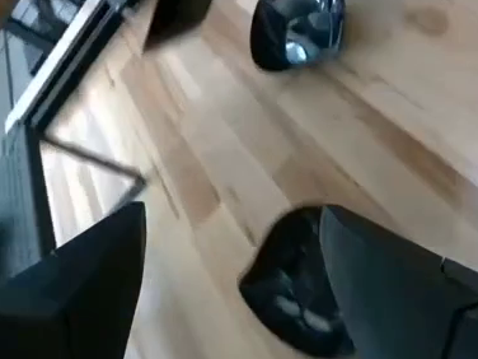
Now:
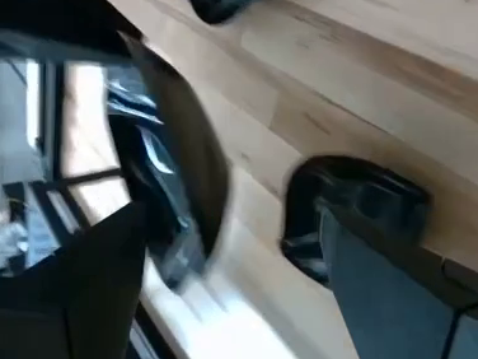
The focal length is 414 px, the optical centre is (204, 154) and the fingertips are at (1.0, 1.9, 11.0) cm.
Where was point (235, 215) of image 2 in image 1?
[197, 249]
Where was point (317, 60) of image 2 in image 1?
[343, 133]
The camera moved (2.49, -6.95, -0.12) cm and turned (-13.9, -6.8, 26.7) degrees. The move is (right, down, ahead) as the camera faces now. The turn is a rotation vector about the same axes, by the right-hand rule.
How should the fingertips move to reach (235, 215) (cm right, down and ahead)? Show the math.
In image 1: (197, 249)
Lens distortion: small
With the camera's turn undone = (197, 249) rotated by (13.9, 6.8, -26.7) degrees = (264, 133)
Parallax in y = 133 - 215 = -82 px
Pixels from centre = 133 - 154 = -21 px
Depth = (focal length * move down - pixels from centre * move ahead) / parallax = (414 * (-6.95) - (-21) * (-0.12)) / (-82) = (-2877.3 - 2.52) / (-82) = -2879.82 / (-82) = 35.1 cm
Right of the camera = (x - centre x) * depth / focal length = (235 - 204) * 35.1 / 414 = 2.6 cm
Down from the camera = (y - centre y) * depth / focal length = (215 - 154) * 35.1 / 414 = 5.2 cm
Offset = (right, down, depth) - fingertips = (2.6, 5.2, 35.1) - (1.0, 1.9, 11.0) = (1.6, 3.3, 24.1) cm
Is that point where the fingertips would close? no
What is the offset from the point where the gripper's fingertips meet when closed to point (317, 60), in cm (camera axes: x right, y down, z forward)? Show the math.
In image 1: (343, 133)
Lens distortion: small
With the camera's turn undone = (343, 133) rotated by (13.9, 6.8, -26.7) degrees = (357, -52)
Parallax in y = -52 - 60 = -112 px
Pixels from centre = -52 - 154 = -206 px
Depth = (focal length * move down - pixels from centre * move ahead) / parallax = (414 * (-6.95) - (-206) * (-0.12)) / (-112) = (-2877.3 - 24.72) / (-112) = -2902.02 / (-112) = 25.9 cm
Right of the camera = (x - centre x) * depth / focal length = (317 - 204) * 25.9 / 414 = 7.1 cm
Down from the camera = (y - centre y) * depth / focal length = (60 - 154) * 25.9 / 414 = -5.9 cm
Offset = (right, down, depth) - fingertips = (7.1, -5.9, 25.9) - (1.0, 1.9, 11.0) = (6.1, -7.8, 14.9) cm
Is that point where the fingertips would close? no
